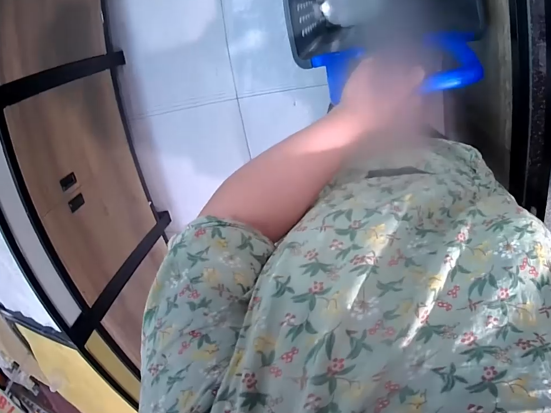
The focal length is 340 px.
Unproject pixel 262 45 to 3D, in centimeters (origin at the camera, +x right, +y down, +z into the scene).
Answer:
(-7.8, -61.4, 124.3)

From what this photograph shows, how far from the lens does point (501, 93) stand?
0.521m

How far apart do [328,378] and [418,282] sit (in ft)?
0.307

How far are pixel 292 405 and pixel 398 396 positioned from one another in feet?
0.183

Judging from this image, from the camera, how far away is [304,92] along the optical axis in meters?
1.277

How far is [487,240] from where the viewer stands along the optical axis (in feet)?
0.713

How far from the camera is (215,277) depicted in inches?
10.10

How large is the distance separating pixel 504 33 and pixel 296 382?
0.624 m

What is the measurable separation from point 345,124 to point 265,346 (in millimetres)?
280

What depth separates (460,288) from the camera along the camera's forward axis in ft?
0.644

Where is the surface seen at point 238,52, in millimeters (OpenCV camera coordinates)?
(-179, -602, 1288)

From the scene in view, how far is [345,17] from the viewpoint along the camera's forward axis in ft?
2.909

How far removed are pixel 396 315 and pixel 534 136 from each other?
0.462 metres

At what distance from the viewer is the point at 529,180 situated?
465 millimetres

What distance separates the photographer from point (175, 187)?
5.564ft

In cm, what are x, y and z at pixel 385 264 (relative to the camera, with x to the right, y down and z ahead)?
(7.4, 4.1, 22.5)

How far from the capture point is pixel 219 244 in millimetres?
280
